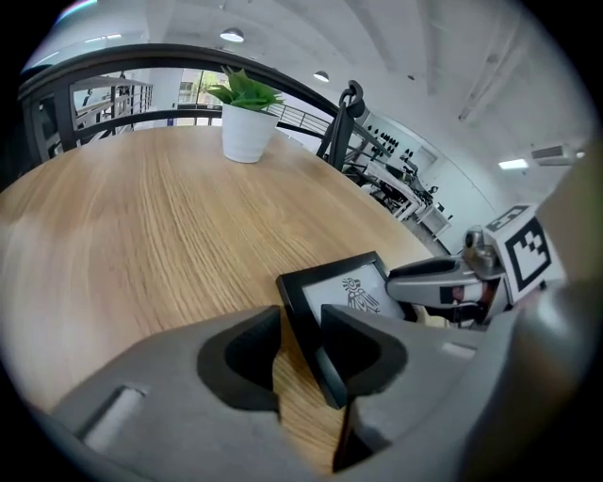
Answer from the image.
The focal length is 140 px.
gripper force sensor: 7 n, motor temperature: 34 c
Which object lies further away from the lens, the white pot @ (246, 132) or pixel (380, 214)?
Pixel (380, 214).
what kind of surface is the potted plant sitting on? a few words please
a light wooden table
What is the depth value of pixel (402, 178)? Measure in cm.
151.6 centimetres.
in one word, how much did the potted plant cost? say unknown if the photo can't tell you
unknown
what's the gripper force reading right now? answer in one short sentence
the gripper force sensor reads 7 n.
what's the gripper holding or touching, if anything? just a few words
a black picture frame
